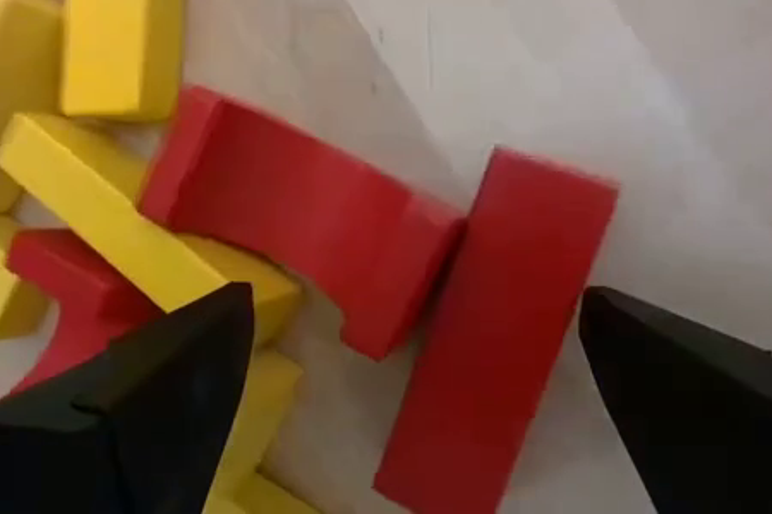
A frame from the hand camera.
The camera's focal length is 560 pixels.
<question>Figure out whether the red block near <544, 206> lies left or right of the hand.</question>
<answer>right</answer>
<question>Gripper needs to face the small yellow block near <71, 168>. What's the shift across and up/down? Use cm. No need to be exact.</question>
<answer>left: 8 cm, up: 2 cm</answer>
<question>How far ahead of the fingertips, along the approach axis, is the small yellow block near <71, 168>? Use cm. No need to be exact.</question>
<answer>~3 cm</answer>
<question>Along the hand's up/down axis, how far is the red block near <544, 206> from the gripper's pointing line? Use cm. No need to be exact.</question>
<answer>up: 2 cm</answer>
